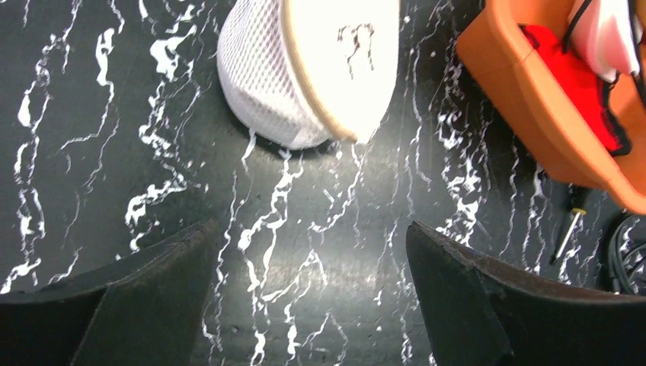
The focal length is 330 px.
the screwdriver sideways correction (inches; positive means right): 13.2
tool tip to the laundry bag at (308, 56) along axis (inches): 4.3
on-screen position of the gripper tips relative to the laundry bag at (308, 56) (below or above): below
